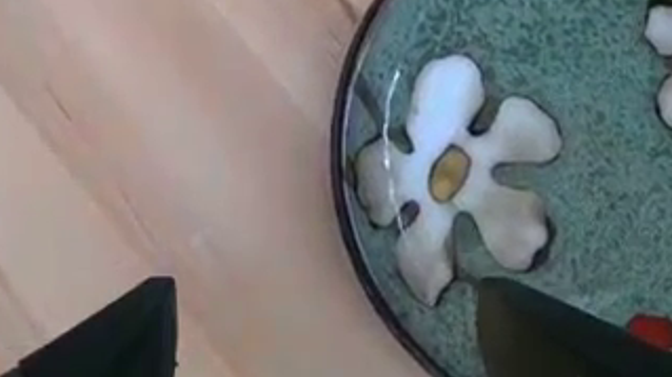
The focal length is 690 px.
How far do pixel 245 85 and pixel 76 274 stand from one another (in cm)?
10.0

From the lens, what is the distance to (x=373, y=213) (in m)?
0.25

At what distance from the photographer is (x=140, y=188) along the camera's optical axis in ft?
0.86

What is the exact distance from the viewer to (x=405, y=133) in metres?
0.26

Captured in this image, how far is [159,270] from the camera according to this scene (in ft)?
0.86

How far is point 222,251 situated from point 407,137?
0.275 ft

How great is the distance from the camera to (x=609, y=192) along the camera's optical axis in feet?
0.90

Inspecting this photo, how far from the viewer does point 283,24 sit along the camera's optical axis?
0.28 metres

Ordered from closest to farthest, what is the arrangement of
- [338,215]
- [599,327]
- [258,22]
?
[599,327] < [338,215] < [258,22]

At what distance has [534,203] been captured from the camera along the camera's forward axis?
271 millimetres

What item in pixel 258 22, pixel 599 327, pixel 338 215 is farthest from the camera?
pixel 258 22

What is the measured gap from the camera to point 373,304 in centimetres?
24.8

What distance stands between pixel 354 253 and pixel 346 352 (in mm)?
44

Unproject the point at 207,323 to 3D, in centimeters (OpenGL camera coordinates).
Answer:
(-5.0, -5.2, -26.1)

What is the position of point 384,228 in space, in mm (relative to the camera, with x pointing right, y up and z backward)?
(17, -15, -255)

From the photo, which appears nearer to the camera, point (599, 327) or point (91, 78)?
point (599, 327)

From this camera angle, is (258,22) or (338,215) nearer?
(338,215)

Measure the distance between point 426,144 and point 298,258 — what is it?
6.6 centimetres

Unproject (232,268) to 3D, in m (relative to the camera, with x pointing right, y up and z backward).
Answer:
(-0.041, -0.031, -0.264)

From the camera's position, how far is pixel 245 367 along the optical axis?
0.857 feet

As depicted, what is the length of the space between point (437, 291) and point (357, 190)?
0.05m

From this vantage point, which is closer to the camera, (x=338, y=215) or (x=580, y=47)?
(x=338, y=215)

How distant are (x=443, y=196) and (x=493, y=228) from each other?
23mm
